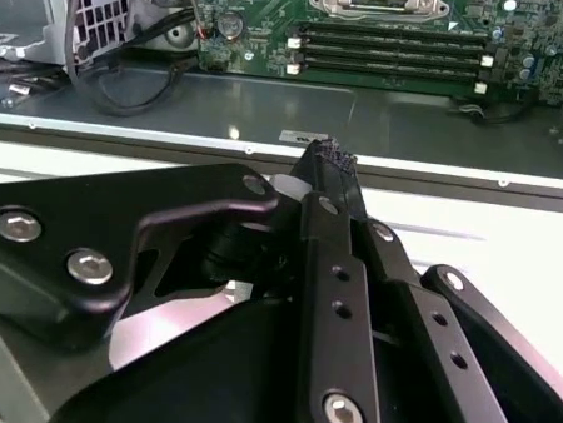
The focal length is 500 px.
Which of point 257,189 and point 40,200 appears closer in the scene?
point 40,200

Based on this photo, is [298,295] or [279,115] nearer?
[298,295]

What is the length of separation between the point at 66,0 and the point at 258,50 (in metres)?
0.145

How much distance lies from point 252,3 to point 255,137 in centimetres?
13.6

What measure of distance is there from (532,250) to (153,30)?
34.2 cm

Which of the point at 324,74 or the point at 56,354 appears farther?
the point at 324,74

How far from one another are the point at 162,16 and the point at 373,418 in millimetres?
418

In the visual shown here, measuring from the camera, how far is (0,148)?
36.0 cm

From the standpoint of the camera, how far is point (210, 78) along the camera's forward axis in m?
0.410

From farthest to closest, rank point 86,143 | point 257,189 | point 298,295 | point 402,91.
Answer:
point 402,91 > point 86,143 > point 257,189 > point 298,295

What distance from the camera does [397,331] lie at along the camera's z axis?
0.316 ft

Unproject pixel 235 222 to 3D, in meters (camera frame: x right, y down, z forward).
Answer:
(-0.010, 0.002, 0.108)

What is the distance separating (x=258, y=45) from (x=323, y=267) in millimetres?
337

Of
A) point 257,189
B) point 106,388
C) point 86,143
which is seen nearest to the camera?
point 106,388

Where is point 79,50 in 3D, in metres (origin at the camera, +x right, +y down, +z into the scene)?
(-0.145, -0.115, 0.352)

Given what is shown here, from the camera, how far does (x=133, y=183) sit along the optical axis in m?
0.096

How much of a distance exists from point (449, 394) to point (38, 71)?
0.361 metres

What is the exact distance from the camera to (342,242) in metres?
0.112

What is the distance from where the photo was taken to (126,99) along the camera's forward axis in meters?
0.361

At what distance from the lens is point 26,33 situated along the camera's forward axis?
1.092 feet

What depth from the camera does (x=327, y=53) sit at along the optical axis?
1.266 ft

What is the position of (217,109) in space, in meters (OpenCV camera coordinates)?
(-0.045, -0.072, 0.350)

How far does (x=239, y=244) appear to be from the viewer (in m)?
0.111
